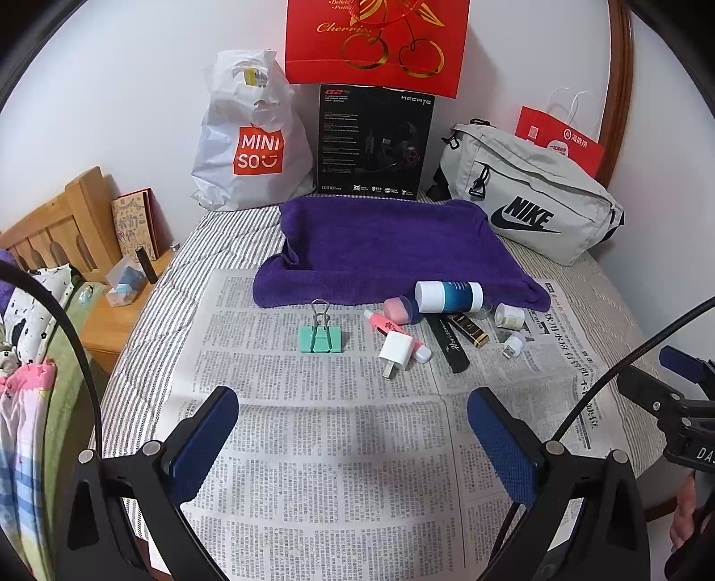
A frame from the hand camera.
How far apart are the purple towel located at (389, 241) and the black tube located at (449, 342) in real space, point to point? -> ~20.0 centimetres
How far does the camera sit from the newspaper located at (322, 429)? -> 21.2 centimetres from the camera.
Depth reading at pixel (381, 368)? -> 27.0 centimetres or so.
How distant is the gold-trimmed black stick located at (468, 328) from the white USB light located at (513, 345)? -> That's roughly 5.8 centimetres.
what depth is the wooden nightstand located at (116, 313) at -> Roughly 50.2 centimetres from the viewpoint.
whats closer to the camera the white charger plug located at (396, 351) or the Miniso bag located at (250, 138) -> The closer one is the white charger plug.
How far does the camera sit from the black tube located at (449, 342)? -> The depth is 28.1 centimetres.
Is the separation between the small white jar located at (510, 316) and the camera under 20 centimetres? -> no
